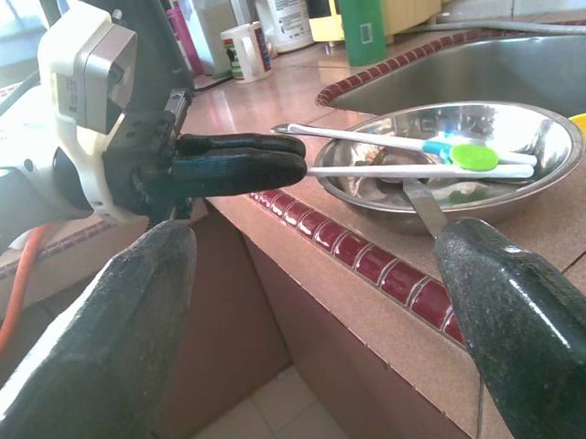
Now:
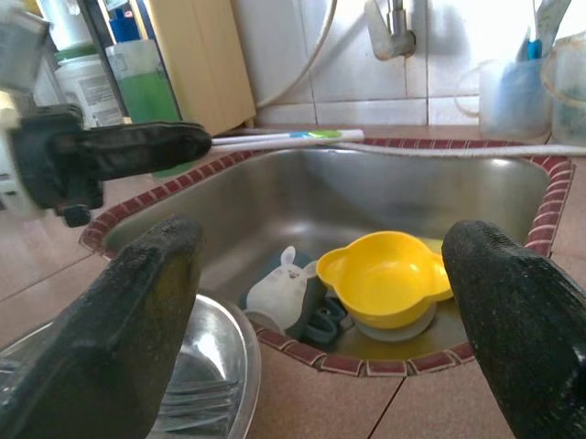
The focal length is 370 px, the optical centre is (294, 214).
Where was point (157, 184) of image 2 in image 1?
[358, 71]
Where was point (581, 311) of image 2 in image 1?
on the gripper
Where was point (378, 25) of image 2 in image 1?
out of view
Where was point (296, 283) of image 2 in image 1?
hidden
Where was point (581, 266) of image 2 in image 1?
out of view
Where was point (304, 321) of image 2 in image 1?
hidden
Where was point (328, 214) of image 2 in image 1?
hidden
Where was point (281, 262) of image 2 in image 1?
hidden
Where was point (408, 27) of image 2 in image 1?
out of view
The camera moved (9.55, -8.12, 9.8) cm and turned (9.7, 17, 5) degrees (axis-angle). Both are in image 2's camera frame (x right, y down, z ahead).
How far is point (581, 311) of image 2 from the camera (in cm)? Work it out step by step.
In image 1: it moves with the camera, so can't triangulate
Depth ≈ 6.0 cm
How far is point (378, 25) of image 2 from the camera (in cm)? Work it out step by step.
In image 1: out of view, so can't triangulate
Depth ≈ 42.4 cm
